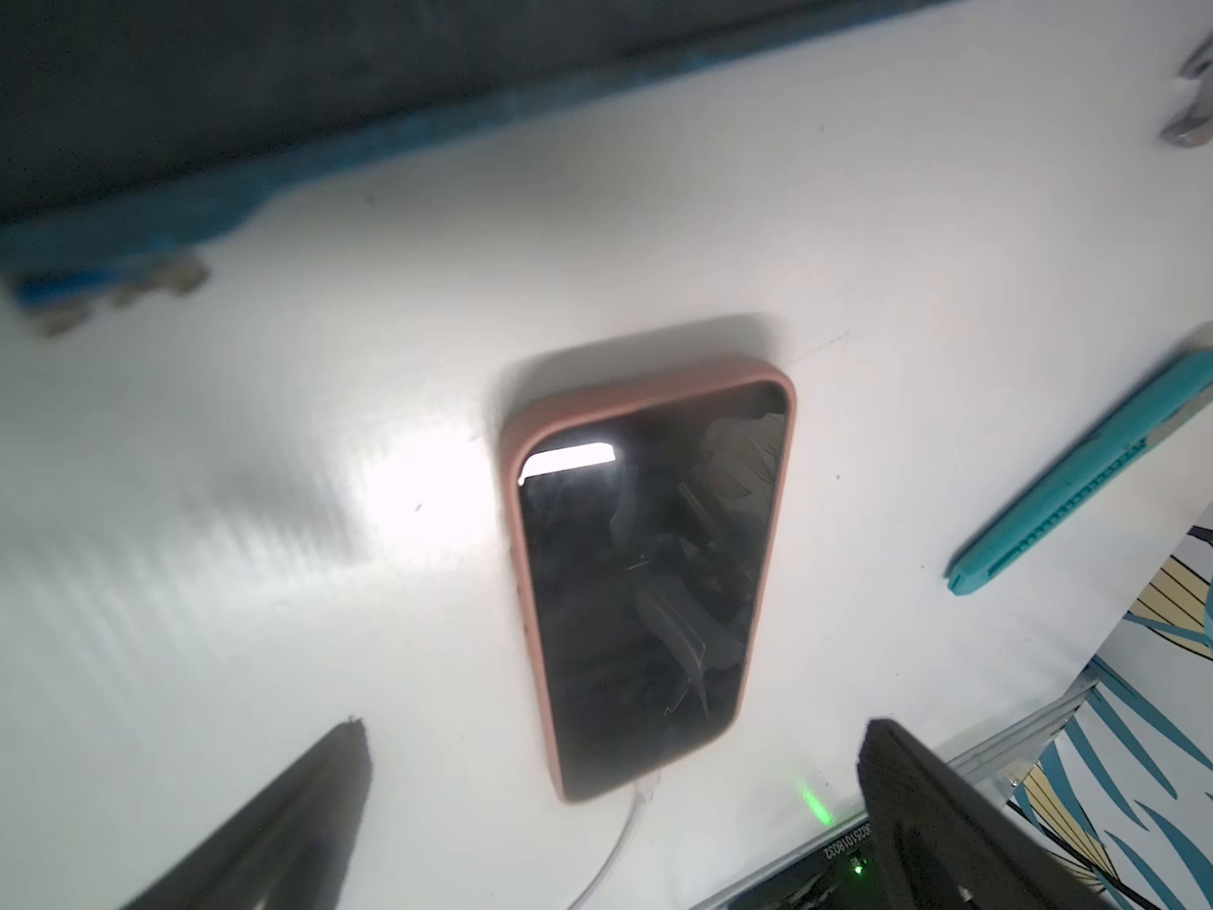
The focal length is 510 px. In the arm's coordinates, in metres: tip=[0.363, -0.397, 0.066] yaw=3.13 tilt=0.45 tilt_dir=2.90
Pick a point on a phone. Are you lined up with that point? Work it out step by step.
Phone: at (642, 583)
Where the gripper would land: (547, 593)
Error right in the image: about 0.026 m
Error up in the image: about -0.007 m
Image right, in the arm's axes = (cos(yaw), sin(yaw)) = (cos(3.13), sin(3.13)) = (-1.000, 0.012)
Image up, in the arm's axes = (-sin(yaw), cos(yaw)) = (-0.012, -1.000)
Move = error right * image right + error up * image up = 0.026 * (-1.000, 0.012) + (-0.007) * (-0.012, -1.000) = (-0.026, 0.007) m
Target = tip + move = (0.363, -0.397) + (-0.026, 0.007) = (0.337, -0.390) m
Length of the move = sqrt((-0.026)^2 + 0.007^2) = 0.027 m
Lined up (within 0.02 m)? 0.027 >= 0.02, so no
